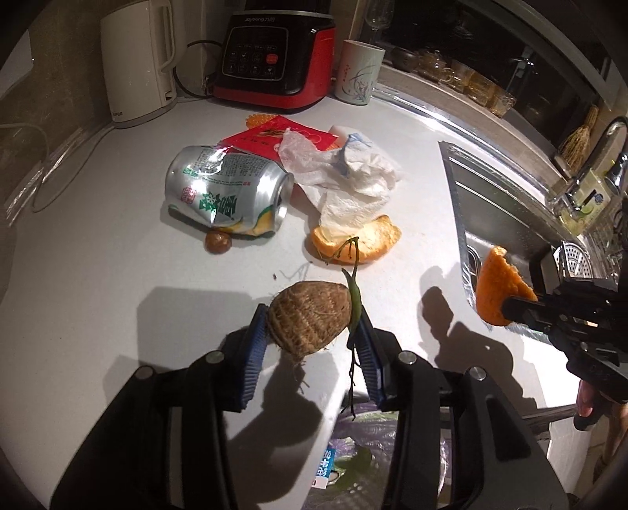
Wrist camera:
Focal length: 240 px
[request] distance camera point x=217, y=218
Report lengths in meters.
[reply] Roughly 0.185 m.
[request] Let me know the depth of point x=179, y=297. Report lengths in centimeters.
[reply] Approximately 17.7 cm.
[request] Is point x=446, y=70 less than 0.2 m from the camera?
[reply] No.
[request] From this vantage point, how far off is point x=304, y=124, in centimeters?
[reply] Looks like 35.1 cm.
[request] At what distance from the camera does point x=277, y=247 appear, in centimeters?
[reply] That's 21.7 cm.
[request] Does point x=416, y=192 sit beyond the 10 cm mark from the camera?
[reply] Yes.
